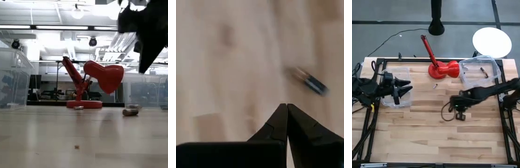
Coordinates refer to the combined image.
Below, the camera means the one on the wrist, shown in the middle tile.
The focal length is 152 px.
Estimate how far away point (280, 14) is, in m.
0.196
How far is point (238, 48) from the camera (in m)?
0.201
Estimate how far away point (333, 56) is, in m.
0.194
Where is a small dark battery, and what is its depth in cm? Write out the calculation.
Position in the image: (311, 84)
Opposite edges: (293, 69), (325, 93)
Size in the image = sqrt((325 - 293)^2 + (93 - 69)^2) = 40 px
Real size ≈ 5.3 cm
Distance = focal length * real size / size in the image = 152 * 5.3 / 40 = 20.1 cm
